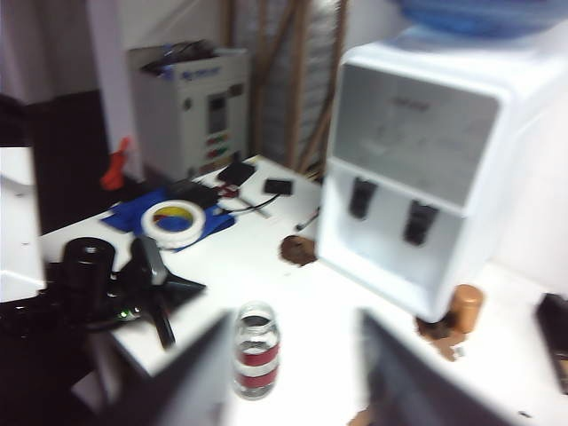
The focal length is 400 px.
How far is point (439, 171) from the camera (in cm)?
53.8
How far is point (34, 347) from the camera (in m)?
1.467
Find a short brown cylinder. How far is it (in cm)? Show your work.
Position in the image: (468, 296)
Edge pixels: (457, 330), (472, 286)
Span in the image = sqrt((472 - 457)^2 + (330 - 286)^2) = 46 px
Actual span ≈ 7.5 cm
Depth = focal length * actual span / span in the image = 400 * 7.5 / 46 = 65.2 cm
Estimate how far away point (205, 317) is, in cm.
64.5
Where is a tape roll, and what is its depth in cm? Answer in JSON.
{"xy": [186, 210], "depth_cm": 82.6}
